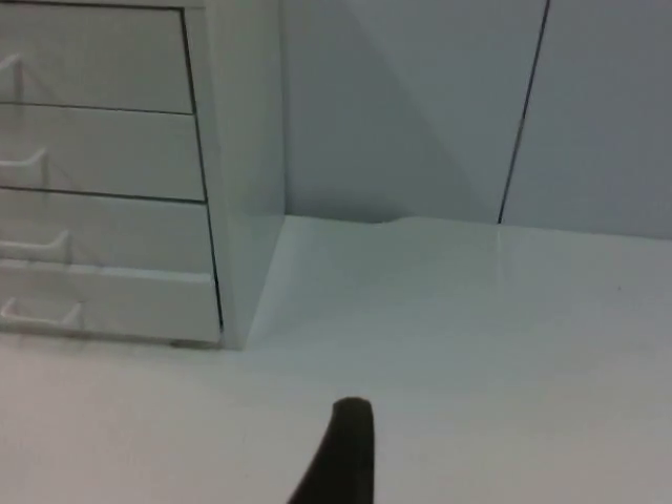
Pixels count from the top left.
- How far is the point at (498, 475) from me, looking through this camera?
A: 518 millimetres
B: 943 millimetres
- A
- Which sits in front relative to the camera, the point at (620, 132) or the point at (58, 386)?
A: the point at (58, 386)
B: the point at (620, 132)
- A
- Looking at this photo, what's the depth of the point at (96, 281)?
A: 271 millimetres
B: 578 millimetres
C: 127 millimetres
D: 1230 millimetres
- B
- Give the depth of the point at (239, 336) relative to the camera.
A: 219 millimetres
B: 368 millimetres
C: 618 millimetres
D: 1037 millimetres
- C
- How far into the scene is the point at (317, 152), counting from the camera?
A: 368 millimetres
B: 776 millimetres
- B
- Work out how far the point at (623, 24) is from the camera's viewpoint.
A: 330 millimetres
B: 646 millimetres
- B
